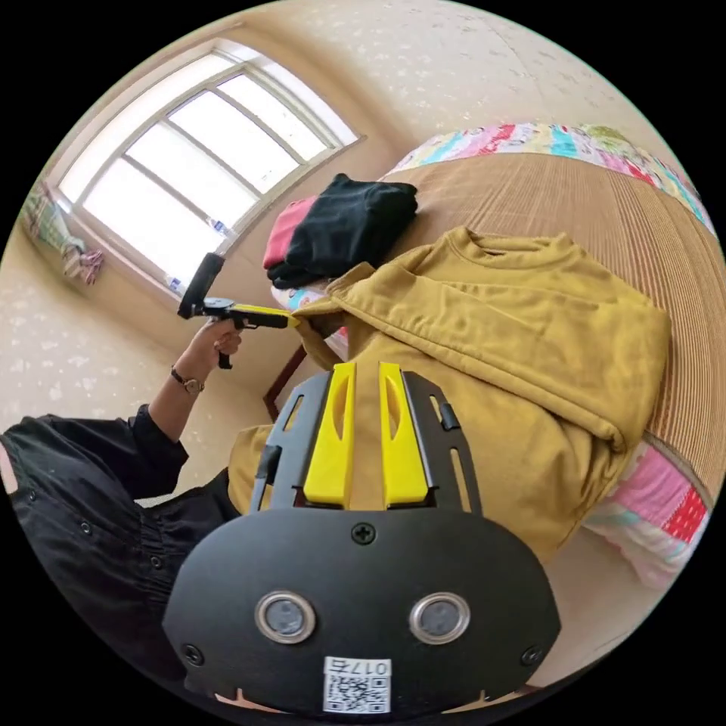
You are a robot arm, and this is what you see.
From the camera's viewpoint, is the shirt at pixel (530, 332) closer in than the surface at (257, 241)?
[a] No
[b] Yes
[b] Yes
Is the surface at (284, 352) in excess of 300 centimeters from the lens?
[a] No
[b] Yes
[a] No
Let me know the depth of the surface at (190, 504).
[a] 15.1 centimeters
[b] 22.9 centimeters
[b] 22.9 centimeters
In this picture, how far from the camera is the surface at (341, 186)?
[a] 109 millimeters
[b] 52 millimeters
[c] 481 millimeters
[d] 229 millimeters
[c] 481 millimeters
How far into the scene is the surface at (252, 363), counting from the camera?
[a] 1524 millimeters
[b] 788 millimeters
[a] 1524 millimeters
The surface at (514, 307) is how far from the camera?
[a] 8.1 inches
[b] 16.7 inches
[a] 8.1 inches
